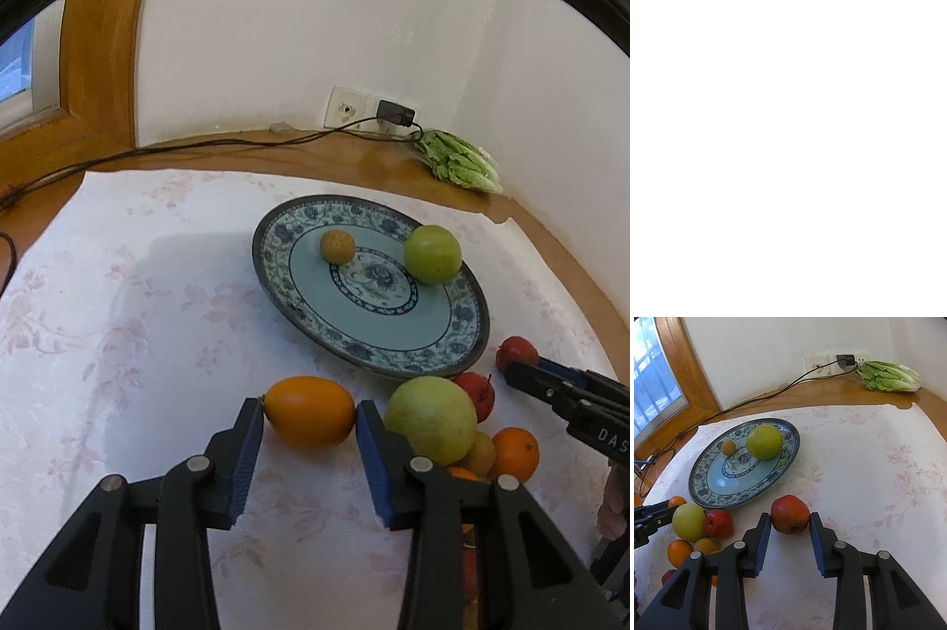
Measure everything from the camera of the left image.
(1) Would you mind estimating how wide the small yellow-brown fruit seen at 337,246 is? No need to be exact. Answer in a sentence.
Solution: I'd say 1 in.
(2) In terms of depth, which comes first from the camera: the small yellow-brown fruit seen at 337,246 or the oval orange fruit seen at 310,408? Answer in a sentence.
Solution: That would be the oval orange fruit.
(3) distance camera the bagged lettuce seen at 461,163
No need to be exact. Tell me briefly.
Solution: Approximately 17 in.
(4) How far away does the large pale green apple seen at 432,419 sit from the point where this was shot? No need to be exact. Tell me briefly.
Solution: 4 in from the camera.
